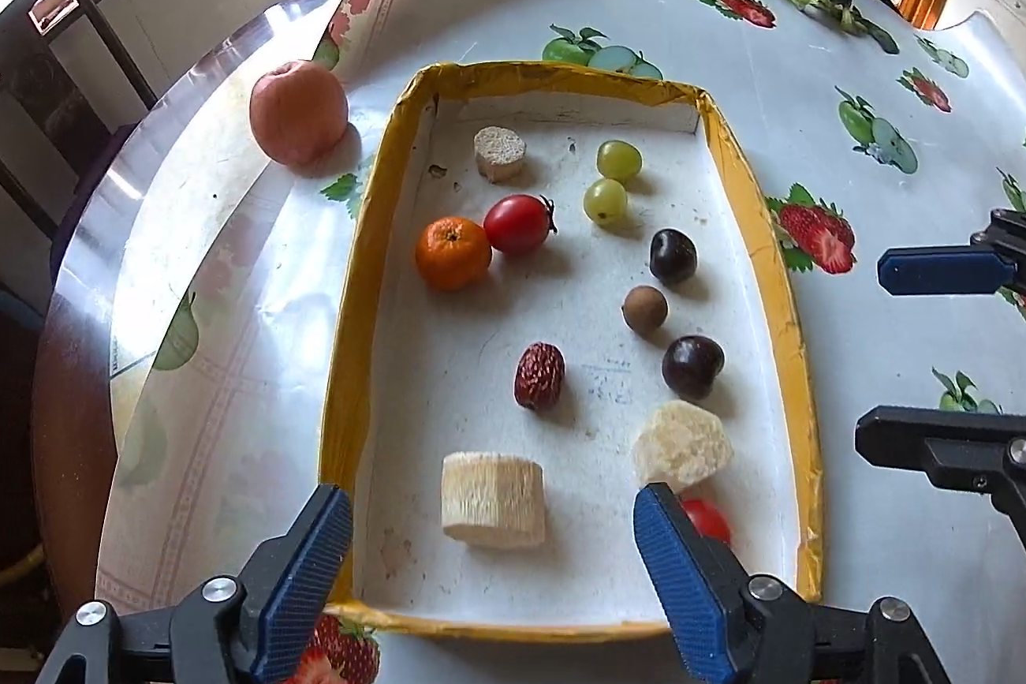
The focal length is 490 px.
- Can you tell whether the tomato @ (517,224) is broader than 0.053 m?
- no
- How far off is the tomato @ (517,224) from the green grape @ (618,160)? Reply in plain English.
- It's about 0.080 m.
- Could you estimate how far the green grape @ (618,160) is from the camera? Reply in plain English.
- Roughly 0.252 m from the viewpoint.
